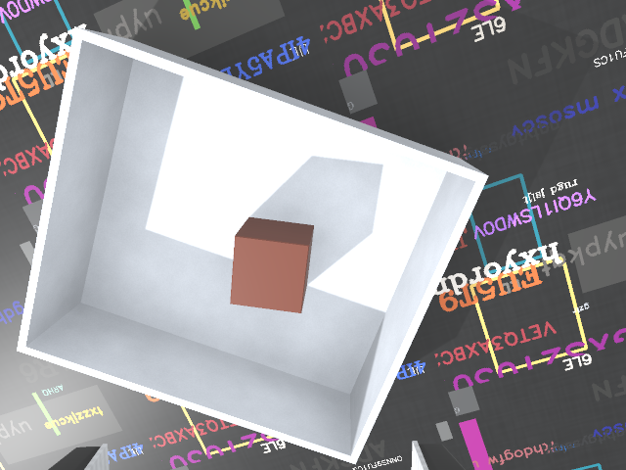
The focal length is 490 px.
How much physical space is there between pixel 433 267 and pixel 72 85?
0.600 feet

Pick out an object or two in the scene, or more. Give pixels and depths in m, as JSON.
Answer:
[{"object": "cube", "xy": [271, 264], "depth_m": 0.250}, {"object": "bin", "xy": [178, 216], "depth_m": 0.286}]

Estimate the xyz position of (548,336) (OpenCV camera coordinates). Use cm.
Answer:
(14.3, 6.2, 29.6)

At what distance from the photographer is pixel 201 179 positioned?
0.915 ft

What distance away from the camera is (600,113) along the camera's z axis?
0.257 m

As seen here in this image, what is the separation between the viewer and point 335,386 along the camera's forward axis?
1.023 feet

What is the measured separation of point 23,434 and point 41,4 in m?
0.283

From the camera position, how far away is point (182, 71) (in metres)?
0.209

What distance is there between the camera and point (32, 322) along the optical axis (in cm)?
25.3

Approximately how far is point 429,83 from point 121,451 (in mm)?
316

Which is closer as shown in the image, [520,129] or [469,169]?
[469,169]

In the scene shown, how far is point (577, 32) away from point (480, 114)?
2.36 inches

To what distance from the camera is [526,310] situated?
29.2cm

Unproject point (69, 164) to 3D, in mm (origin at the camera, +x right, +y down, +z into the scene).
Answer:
(-117, -34, 234)

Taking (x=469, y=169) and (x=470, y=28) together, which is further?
(x=470, y=28)

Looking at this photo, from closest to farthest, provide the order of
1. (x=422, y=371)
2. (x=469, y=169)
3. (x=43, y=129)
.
(x=469, y=169) < (x=43, y=129) < (x=422, y=371)

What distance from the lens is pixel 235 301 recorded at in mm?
257

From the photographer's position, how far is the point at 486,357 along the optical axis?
0.302 m
